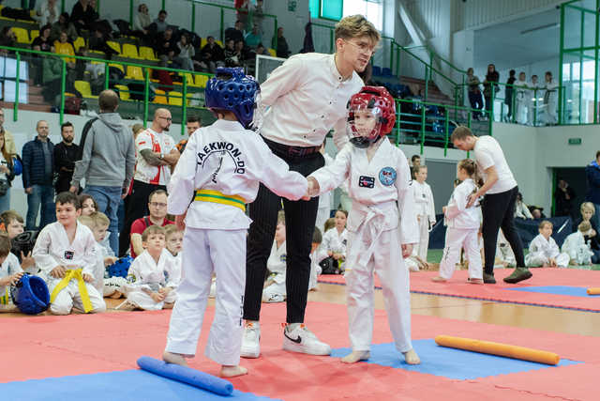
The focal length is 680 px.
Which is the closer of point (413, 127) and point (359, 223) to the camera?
point (359, 223)

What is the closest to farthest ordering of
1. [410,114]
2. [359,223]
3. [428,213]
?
[359,223], [428,213], [410,114]

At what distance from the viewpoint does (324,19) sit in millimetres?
20766

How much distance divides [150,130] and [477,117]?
13.0 m

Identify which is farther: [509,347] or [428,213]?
[428,213]

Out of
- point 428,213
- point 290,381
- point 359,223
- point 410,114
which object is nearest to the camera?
point 290,381

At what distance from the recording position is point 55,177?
9.34 meters

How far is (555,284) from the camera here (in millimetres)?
8594

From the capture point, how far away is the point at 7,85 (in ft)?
33.5

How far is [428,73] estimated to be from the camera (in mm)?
21375

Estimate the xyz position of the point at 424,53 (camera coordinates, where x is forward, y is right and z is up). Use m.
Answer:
(22.00, 4.00, 4.74)

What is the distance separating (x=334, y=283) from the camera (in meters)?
8.14

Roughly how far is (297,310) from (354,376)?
72 centimetres

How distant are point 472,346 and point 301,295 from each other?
1014 mm

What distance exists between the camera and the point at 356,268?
12.0ft

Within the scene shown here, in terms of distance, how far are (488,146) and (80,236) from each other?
14.9ft

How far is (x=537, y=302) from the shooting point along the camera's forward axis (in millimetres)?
6527

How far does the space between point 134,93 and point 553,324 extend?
906cm

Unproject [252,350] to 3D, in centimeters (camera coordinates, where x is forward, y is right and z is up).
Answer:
(358, -25, -78)

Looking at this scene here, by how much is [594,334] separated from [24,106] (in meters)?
8.81

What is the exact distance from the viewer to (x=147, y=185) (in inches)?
310

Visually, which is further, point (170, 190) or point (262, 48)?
point (262, 48)

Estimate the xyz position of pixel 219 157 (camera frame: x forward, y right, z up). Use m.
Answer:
(3.15, -0.37, 0.20)
